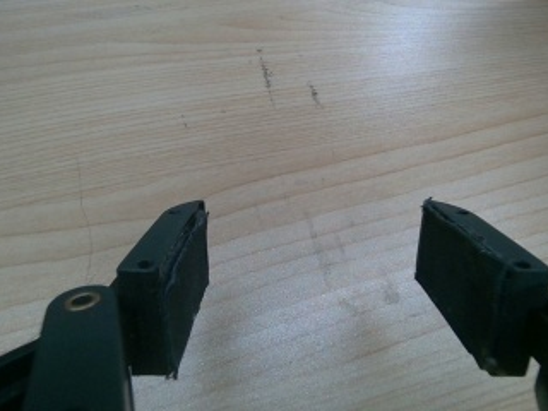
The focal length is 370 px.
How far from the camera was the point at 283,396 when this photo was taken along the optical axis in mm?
121

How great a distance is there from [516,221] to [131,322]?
0.156 metres

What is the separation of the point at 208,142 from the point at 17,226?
3.33 inches

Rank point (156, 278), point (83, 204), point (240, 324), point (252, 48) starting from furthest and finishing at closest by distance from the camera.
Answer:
point (252, 48)
point (83, 204)
point (240, 324)
point (156, 278)

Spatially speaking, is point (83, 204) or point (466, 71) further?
point (466, 71)

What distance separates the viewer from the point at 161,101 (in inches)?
7.21

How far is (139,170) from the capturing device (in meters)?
0.163

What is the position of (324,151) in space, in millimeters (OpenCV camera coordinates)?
(23, -25, 171)

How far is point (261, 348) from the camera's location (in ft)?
0.421

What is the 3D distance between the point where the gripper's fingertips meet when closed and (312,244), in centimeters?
3.6

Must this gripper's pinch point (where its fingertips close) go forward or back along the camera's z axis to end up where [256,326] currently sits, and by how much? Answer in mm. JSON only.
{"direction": "forward", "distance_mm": 19}

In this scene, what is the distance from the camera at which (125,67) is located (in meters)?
0.194

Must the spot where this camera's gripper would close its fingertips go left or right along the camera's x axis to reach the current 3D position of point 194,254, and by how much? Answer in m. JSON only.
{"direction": "left", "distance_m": 0.028}

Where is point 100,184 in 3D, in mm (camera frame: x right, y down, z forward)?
(-74, -9, 159)

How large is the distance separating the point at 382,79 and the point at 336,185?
0.240 ft

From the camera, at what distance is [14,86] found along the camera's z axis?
0.185 m

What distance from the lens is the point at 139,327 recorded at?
0.069m

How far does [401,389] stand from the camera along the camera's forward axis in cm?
12.3

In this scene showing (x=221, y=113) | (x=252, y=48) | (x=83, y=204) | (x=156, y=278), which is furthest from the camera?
(x=252, y=48)

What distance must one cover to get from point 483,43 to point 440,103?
6.0 centimetres

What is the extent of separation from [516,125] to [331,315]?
13.5 centimetres

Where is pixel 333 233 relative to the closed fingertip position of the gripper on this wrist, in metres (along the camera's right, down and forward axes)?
(0.014, 0.004, 0.037)

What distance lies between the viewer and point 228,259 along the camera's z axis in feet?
0.473

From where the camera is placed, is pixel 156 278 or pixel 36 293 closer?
pixel 156 278

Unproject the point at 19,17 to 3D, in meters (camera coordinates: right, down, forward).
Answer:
(-0.146, -0.107, 0.211)

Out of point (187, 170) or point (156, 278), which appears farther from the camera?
point (187, 170)

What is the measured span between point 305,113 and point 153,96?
76 millimetres
